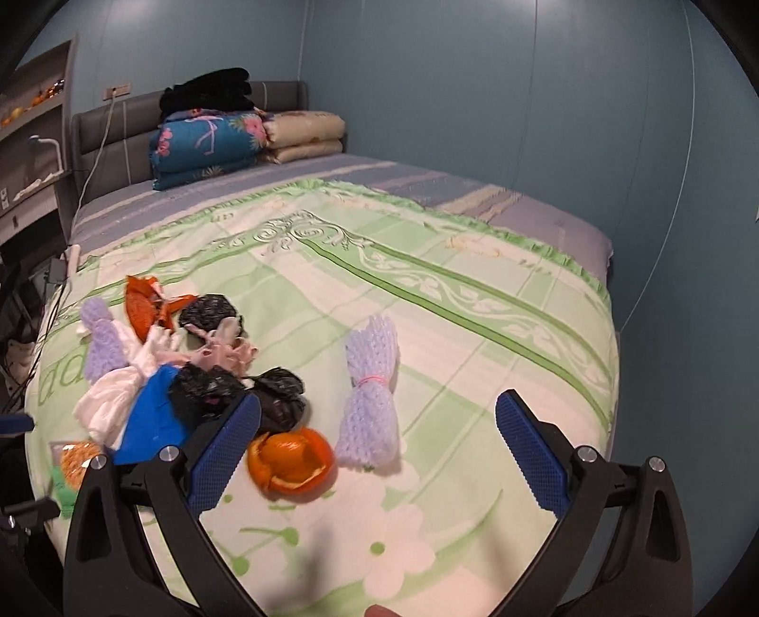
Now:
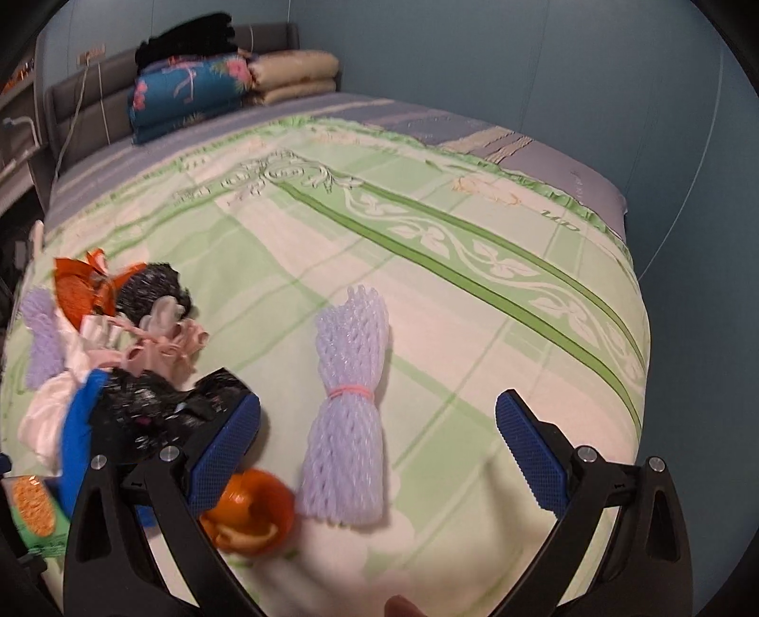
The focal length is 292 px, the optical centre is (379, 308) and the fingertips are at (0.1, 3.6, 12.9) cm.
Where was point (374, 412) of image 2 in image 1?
[389, 392]
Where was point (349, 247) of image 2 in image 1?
[365, 293]
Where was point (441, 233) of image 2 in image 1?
[436, 282]
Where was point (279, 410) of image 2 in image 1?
[319, 397]
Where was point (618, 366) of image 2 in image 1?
[578, 372]
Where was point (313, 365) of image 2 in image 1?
[344, 369]
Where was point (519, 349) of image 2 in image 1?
[492, 359]
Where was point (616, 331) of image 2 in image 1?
[578, 347]
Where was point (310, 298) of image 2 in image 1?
[338, 327]
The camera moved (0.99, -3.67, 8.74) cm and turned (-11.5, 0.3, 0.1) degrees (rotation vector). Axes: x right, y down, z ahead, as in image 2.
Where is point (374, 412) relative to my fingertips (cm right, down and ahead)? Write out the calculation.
Same point in image 1: (389, 392)
Lens distortion: small
Without the rotation = (389, 392) rotated by (11.5, -0.3, -0.1) degrees = (387, 331)
Shift in y = 331 - 412 = -81 px
Pixels from centre = 331 - 308 = 23 px
Depth = (focal length * move down - pixels from centre * move ahead) / shift = (292 * (-3.67) - 23 * 8.74) / (-81) = (-1071.64 - 201.02) / (-81) = -1272.66 / (-81) = 15.7 cm
Right of the camera ~ -0.3 cm
Down from the camera ~ 5.9 cm
Offset = (right, down, depth) - fingertips = (-0.3, 5.9, 15.7) - (0.1, 3.6, 12.9) = (-0.4, 2.3, 2.8) cm
Would closing now pinch that exact spot? no
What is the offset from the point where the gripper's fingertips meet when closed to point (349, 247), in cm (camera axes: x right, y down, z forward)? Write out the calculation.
Same point in image 1: (365, 293)
Lens distortion: small
Without the rotation = (365, 293) rotated by (11.5, -0.3, -0.1) degrees = (363, 233)
Shift in x = 363 - 349 = 14 px
Pixels from centre = 363 - 379 = -16 px
Depth = (focal length * move right - pixels from centre * move ahead) / shift = (292 * 0.99 - (-16) * 8.74) / 14 = (289.08 - (-139.84)) / 14 = 428.92 / 14 = 30.6 cm
Right of the camera = (x - centre x) * depth / focal length = (349 - 379) * 30.6 / 292 = -3.1 cm
Down from the camera = (y - centre y) * depth / focal length = (247 - 308) * 30.6 / 292 = -6.4 cm
Offset = (right, down, depth) - fingertips = (-3.1, -6.4, 30.6) - (0.1, 3.6, 12.9) = (-3.2, -10.0, 17.7) cm
Would closing now pinch that exact spot? no
